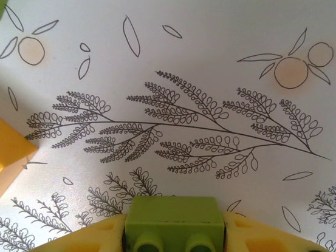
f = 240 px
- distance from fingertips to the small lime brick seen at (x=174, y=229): 1.9 cm
